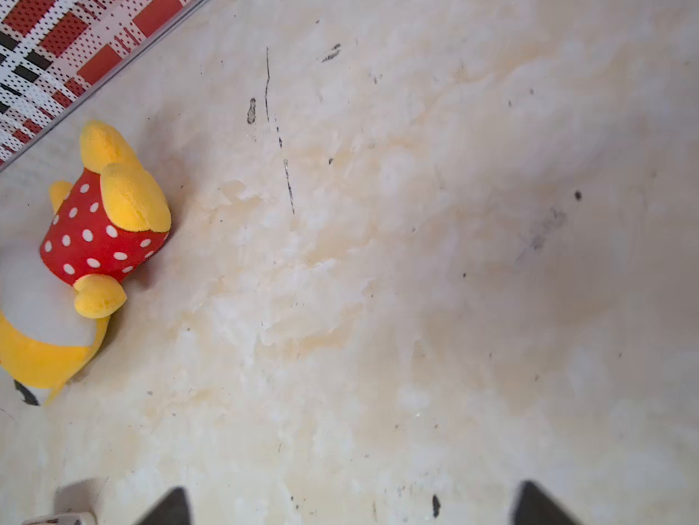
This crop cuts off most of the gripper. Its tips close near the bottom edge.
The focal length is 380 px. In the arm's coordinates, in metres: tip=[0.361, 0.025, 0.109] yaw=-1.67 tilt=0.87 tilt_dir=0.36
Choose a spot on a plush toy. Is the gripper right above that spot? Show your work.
Plush toy: at (50, 290)
Where the gripper would land: (442, 466)
Error right in the image ≈ -0.268 m
Error up in the image ≈ 0.106 m
Image right, in the arm's axes = (cos(yaw), sin(yaw)) = (cos(-1.67), sin(-1.67)) = (-0.099, -0.995)
Image up, in the arm's axes = (-sin(yaw), cos(yaw)) = (0.995, -0.099)
Move = error right · image right + error up · image up = -0.268 · (-0.099, -0.995) + 0.106 · (0.995, -0.099) = (0.132, 0.256) m
Target = tip + move = (0.361, 0.025) + (0.132, 0.256) = (0.493, 0.281) m
Distance to move = √(0.132² + 0.256²) = 0.288 m
Lined up (within 0.02 m)? 0.288 ≥ 0.02, so no
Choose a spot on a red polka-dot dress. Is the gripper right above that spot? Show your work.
Red polka-dot dress: at (88, 246)
Where the gripper would land: (442, 466)
Error right in the image ≈ -0.233 m
Error up in the image ≈ 0.133 m
Image right, in the arm's axes = (cos(yaw), sin(yaw)) = (cos(-1.67), sin(-1.67)) = (-0.099, -0.995)
Image up, in the arm's axes = (-sin(yaw), cos(yaw)) = (0.995, -0.099)
Move = error right · image right + error up · image up = -0.233 · (-0.099, -0.995) + 0.133 · (0.995, -0.099) = (0.155, 0.219) m
Target = tip + move = (0.361, 0.025) + (0.155, 0.219) = (0.516, 0.244) m
Distance to move = √(0.155² + 0.219²) = 0.268 m
Lined up (within 0.02 m)? 0.268 ≥ 0.02, so no
